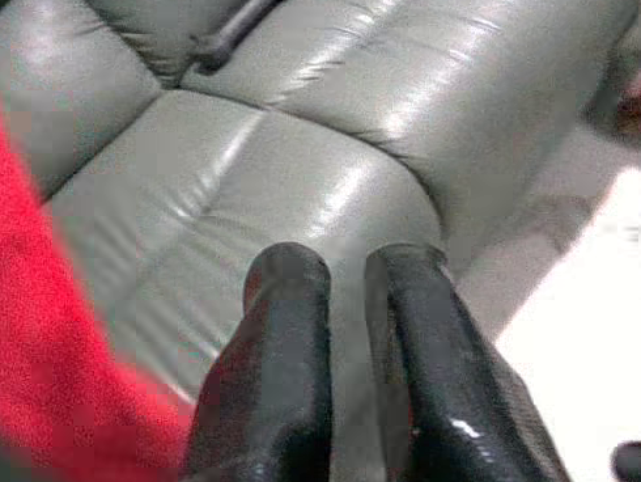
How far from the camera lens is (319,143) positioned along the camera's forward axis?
23.33 inches

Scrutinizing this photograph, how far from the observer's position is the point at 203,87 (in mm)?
802

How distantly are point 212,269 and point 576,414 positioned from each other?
1.731ft

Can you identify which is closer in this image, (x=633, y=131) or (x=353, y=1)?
(x=353, y=1)

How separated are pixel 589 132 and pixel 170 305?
0.811 meters

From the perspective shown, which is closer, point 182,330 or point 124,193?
point 182,330

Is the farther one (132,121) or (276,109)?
(132,121)

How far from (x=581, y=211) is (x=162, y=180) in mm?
666

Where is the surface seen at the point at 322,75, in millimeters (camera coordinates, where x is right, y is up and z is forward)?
(2, 216, 685)

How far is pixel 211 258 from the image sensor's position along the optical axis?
1.776 ft

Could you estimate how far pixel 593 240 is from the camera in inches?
33.24

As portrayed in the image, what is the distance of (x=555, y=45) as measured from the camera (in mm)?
636

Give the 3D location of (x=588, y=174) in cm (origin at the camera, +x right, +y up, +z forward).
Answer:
(45.8, 11.4, 91.0)

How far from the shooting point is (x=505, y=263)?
873 mm

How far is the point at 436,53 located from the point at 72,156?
0.547 meters

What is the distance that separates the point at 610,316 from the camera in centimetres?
77.3

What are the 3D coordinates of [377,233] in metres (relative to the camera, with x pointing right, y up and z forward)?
(0.057, 0.008, 0.536)

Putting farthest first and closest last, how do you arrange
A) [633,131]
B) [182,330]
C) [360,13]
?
[633,131], [360,13], [182,330]

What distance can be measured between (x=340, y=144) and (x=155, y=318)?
0.877ft

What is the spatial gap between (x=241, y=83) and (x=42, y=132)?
12.08 inches

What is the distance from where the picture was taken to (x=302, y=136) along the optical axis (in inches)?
24.11

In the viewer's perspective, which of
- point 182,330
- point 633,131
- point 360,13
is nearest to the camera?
point 182,330

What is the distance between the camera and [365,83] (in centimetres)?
62.6
